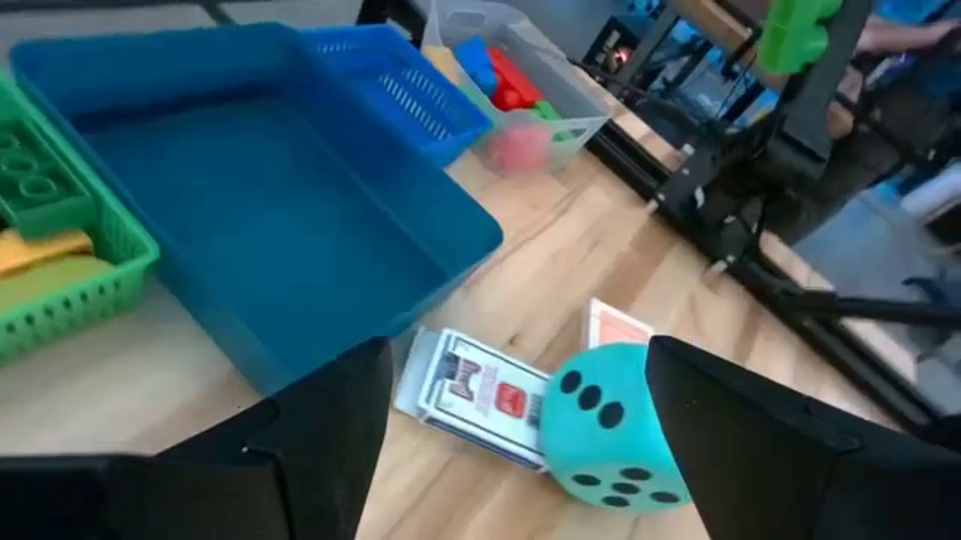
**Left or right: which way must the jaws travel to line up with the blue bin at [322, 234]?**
Left

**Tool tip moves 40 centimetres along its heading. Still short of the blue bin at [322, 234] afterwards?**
Nope

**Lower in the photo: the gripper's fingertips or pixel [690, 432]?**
Pixel [690, 432]

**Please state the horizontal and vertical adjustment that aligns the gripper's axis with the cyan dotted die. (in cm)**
Right 5.9 centimetres, down 13.2 centimetres

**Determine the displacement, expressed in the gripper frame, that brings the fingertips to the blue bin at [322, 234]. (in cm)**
Left 13.1 centimetres, down 4.0 centimetres, forward 25.2 centimetres

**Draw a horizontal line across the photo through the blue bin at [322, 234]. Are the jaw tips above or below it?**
Below

